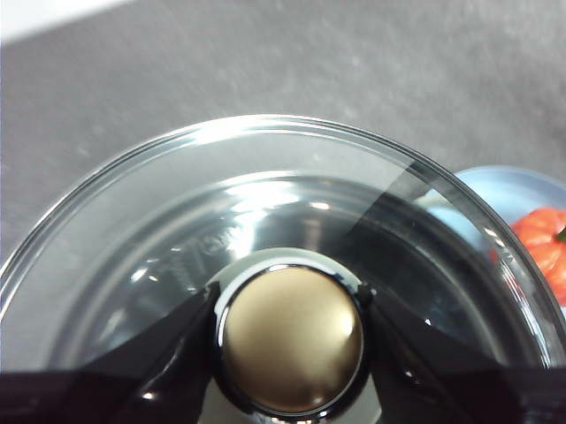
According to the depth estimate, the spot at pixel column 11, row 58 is 50.5 centimeters from the camera.
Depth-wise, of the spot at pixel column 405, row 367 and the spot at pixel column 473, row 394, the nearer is the spot at pixel column 473, row 394.
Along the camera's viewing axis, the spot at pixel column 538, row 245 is 32.6 centimeters out.
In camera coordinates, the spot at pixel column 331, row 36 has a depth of 54.0 centimeters.
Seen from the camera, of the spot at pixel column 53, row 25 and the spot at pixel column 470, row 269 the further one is the spot at pixel column 53, row 25.
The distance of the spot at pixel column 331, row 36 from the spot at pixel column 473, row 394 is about 54.5 centimeters.
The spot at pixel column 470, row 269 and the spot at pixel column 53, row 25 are 59.9 centimeters apart.
